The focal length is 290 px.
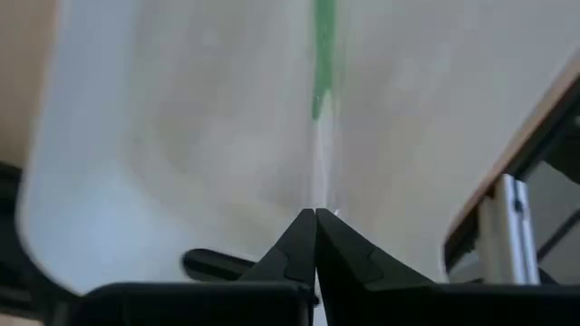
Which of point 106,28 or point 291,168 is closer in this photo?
point 106,28

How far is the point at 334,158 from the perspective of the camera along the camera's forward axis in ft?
0.529

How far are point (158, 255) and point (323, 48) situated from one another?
0.469ft

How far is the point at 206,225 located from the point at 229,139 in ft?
0.172

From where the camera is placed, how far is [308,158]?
0.521 feet

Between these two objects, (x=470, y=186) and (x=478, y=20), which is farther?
(x=470, y=186)

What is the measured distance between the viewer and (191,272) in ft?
0.572

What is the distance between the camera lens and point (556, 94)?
170 mm

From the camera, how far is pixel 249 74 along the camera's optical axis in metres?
0.139

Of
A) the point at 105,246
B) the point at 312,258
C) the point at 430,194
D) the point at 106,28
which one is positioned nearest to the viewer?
the point at 312,258

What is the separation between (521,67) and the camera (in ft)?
0.520

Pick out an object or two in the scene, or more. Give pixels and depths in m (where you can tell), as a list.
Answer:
- white tray floor (181, 135): 0.146 m
- green-and-clear thin plastic toothbrush (321, 54)

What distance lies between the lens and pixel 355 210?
0.580ft

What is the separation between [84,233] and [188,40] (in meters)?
0.110

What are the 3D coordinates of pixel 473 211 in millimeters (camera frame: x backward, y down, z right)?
(-194, 30, 121)

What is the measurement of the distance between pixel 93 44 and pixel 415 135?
0.537ft

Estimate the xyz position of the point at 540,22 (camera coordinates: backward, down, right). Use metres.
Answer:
(-0.150, -0.074, 0.128)

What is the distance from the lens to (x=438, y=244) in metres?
0.197
